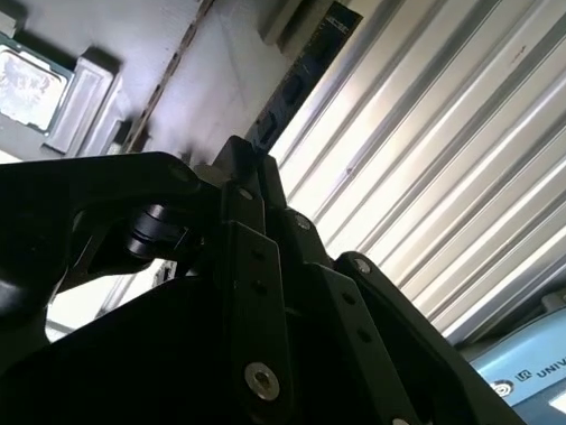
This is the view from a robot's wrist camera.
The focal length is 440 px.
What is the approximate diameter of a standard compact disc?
About 12 centimetres
i need the depth for the dark strip at (304, 75)
I need it in centimeters.
14.1 cm.
How long do you think the dark strip at (304, 75) is? I need it in centimeters.
5.1 cm.
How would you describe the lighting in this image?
The lighting is uneven, with bright reflections on the metal and deep shadow over the gripper.
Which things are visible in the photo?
Black gripper, ribbed metal surface, dark strip, light-blue labelled part
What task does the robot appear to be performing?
Gripping or handling a dark strip
